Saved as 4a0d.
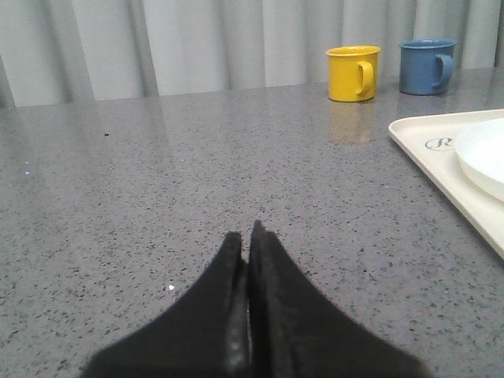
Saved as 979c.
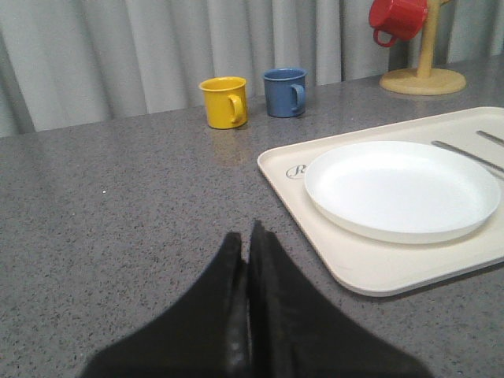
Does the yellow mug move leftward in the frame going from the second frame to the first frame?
No
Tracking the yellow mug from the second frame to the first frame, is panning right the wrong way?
No
